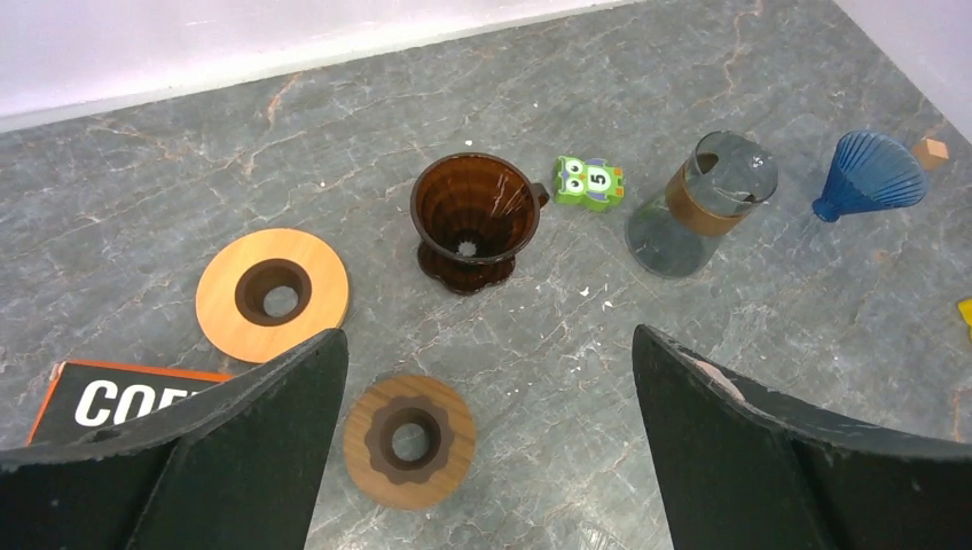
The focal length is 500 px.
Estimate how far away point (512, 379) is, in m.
0.43
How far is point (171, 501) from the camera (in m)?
0.07
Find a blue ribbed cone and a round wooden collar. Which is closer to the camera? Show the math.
Blue ribbed cone: pixel (876, 178), depth ≈ 50.0 cm
Round wooden collar: pixel (274, 258), depth ≈ 42.2 cm
Compare the depths: 42.2 < 50.0
Answer: round wooden collar
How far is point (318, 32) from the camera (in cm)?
54.3
